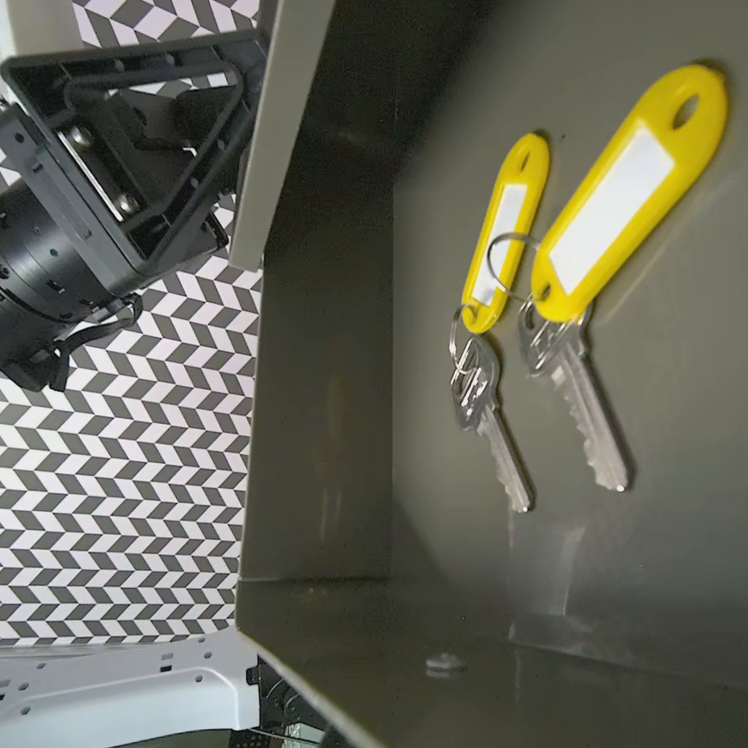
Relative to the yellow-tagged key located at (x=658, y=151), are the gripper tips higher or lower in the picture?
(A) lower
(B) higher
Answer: A
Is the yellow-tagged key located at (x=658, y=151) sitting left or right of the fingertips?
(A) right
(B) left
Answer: A
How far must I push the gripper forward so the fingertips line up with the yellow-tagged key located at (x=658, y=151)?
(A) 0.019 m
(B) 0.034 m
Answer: B
